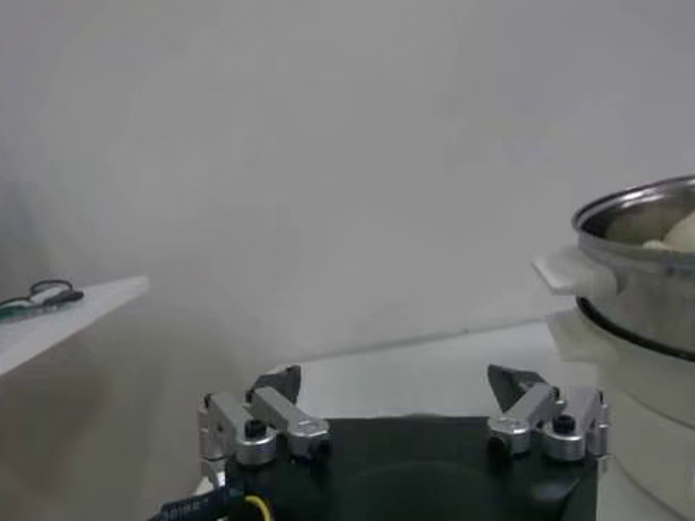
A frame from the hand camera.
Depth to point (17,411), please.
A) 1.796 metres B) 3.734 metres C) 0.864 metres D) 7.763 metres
C
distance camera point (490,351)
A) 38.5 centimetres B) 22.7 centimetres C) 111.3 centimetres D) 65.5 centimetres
D
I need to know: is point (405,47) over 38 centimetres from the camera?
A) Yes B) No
A
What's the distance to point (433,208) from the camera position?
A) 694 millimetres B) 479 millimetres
A
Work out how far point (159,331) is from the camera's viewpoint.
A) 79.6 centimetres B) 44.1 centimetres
A
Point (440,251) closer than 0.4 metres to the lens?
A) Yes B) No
B
